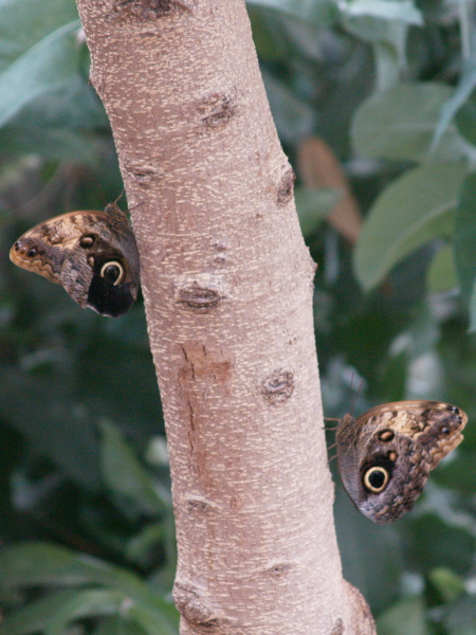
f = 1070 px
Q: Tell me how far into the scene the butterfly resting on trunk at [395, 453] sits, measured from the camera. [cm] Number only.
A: 50.5
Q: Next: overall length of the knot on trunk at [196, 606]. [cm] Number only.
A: 2.7
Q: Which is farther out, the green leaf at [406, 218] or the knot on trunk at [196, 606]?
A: green leaf
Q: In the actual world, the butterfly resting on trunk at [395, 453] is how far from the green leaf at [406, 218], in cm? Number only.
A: 28.8
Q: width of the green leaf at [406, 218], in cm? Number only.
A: 4.7
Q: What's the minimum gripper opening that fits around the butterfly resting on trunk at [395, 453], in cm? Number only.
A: 6.4
